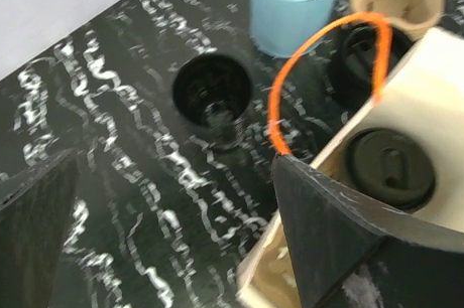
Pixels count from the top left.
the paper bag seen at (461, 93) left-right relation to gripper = right
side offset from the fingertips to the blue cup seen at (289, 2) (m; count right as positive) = +0.121
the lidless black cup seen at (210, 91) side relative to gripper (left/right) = right
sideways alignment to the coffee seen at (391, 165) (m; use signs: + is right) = +0.200
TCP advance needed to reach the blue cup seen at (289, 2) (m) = 0.294
